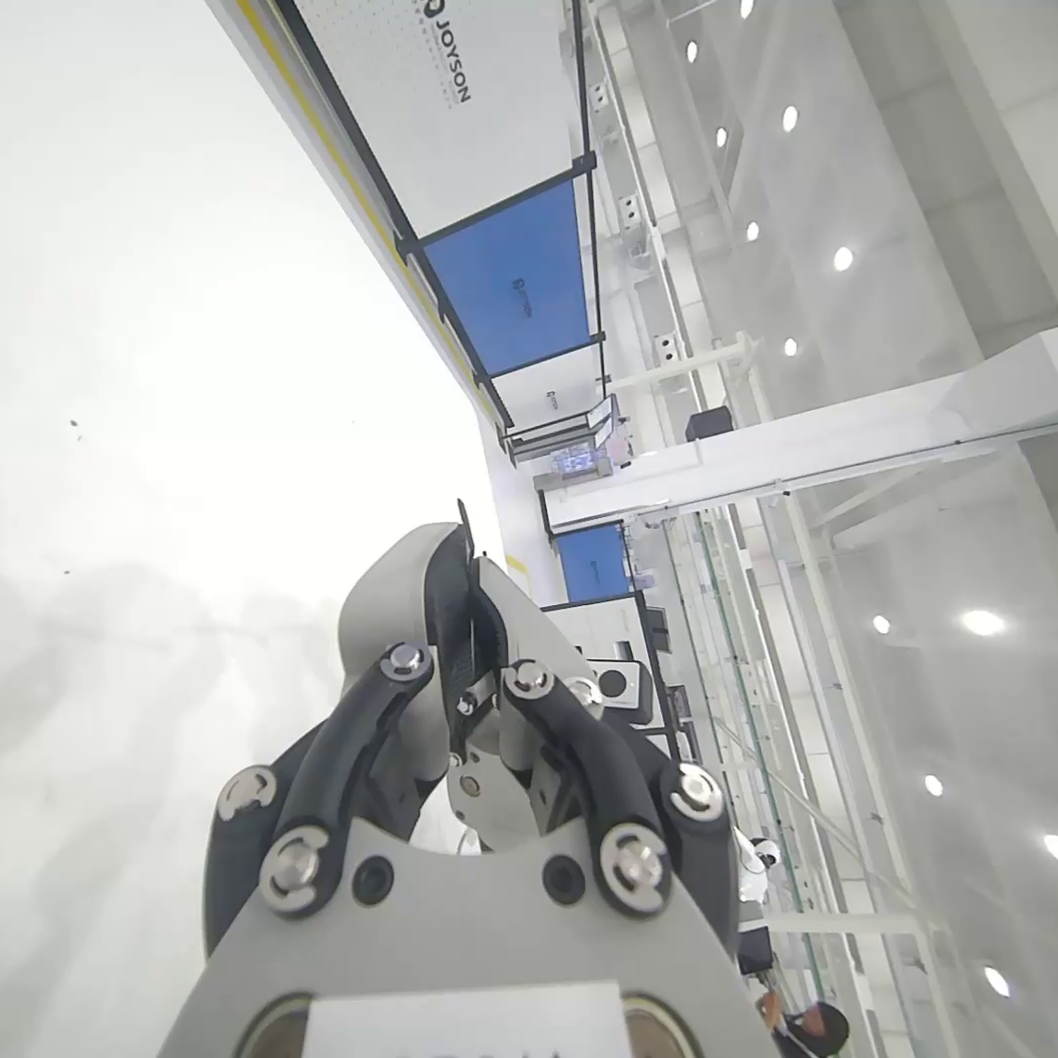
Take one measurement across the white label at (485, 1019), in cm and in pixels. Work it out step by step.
Actual size ≈ 3.4 cm
Edge pixels: (309, 1019), (623, 1019)
Apparent size = 623 - 309 = 314 px
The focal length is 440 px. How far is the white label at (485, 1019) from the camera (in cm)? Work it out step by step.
Depth = focal length × actual size / apparent size = 440 × 3.4 / 314 = 4.8 cm
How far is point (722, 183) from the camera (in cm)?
423.1
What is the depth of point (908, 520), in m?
3.439
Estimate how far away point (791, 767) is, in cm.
407.4
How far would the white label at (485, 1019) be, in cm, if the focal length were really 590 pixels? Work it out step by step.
Depth = focal length × actual size / apparent size = 590 × 3.4 / 314 = 6.4 cm
